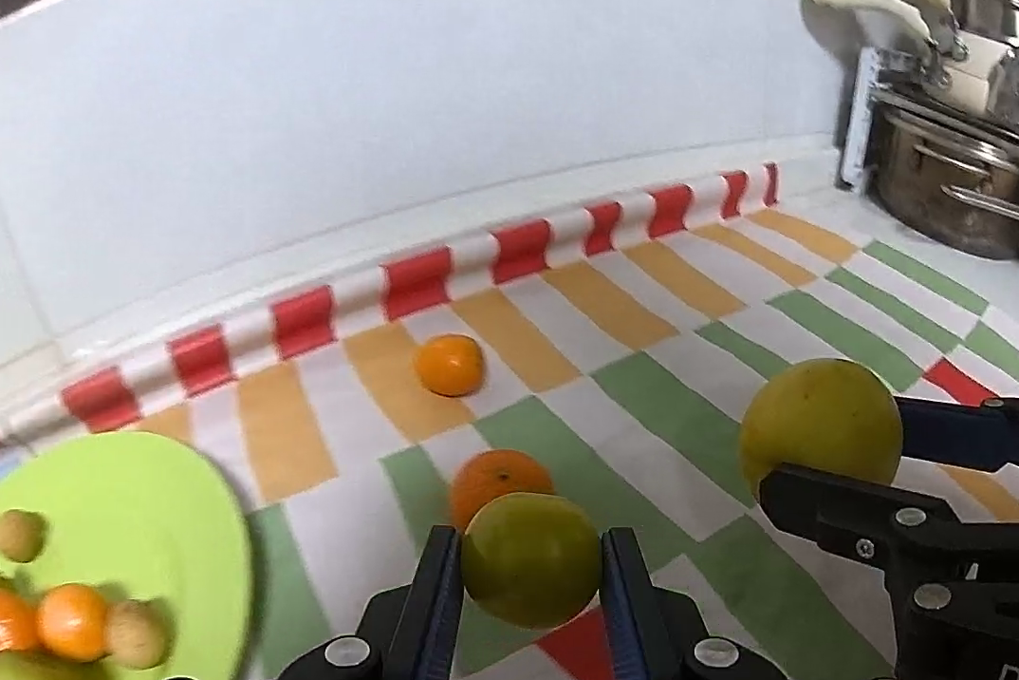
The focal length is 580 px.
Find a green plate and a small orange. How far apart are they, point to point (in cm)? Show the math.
Green plate: pixel (144, 519), depth: about 22.5 cm
Small orange: pixel (497, 472), depth: about 21.4 cm
Offset across the image: about 17.0 cm
Depth offset = 22.5 - 21.4 = 1.1 cm
Straight-line distance = sqrt(offset across the image^2 + depth offset^2) = sqrt(17.0^2 + 1.1^2) = 17.0 cm
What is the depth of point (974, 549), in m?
0.086
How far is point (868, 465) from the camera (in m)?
0.137
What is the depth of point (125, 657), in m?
0.160
